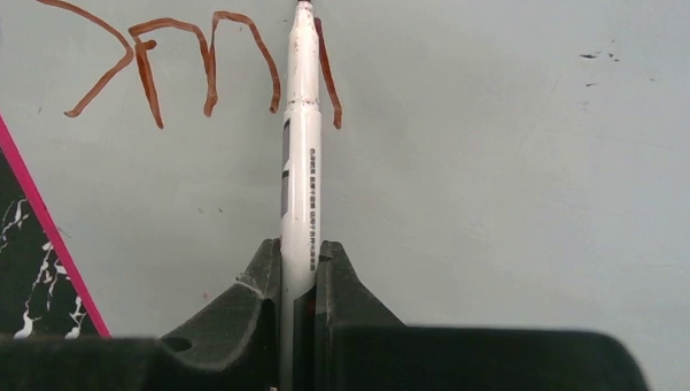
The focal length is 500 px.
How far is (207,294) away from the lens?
9.67 inches

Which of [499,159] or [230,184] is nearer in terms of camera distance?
[499,159]

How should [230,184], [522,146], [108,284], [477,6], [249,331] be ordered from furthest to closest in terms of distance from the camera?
1. [108,284]
2. [230,184]
3. [522,146]
4. [477,6]
5. [249,331]

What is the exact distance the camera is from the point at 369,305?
91 millimetres

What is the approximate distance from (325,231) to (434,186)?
49mm

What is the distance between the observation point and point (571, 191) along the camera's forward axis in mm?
178

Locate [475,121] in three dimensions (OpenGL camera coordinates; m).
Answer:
(0.042, 0.024, -0.161)

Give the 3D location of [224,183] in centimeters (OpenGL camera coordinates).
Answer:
(-4.7, 0.5, -19.1)

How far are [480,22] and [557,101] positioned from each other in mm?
37

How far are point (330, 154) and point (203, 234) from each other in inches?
2.90

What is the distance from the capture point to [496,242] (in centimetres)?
19.9

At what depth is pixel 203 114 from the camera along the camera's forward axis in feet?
0.55

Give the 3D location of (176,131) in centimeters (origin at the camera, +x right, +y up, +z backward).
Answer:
(-6.0, 2.3, -17.5)

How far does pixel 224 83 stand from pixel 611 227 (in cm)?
14.9

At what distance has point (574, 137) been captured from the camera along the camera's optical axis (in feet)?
0.53

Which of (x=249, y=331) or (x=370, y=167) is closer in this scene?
(x=249, y=331)

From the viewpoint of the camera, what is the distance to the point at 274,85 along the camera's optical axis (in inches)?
6.22

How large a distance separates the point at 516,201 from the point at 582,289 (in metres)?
0.06

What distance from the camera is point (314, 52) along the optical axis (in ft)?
0.42

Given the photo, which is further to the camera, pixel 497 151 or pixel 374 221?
pixel 374 221

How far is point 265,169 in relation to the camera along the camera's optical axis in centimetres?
18.4

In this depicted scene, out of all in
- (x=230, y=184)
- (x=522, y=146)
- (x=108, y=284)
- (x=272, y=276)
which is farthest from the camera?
(x=108, y=284)

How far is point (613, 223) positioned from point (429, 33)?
0.10 m
